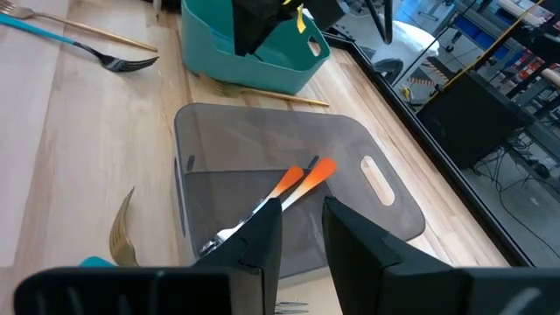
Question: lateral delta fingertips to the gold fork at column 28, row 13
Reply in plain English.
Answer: Around 0.301 m to the left.

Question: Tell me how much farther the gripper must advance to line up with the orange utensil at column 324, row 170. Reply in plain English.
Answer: 0.204 m from the fingertips.

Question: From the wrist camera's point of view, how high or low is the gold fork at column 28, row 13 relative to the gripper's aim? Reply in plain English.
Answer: Approximately 0.098 m up.

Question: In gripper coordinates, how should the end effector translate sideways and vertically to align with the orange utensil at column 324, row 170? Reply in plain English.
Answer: The gripper should go 0.041 m to the right and 0.070 m down.

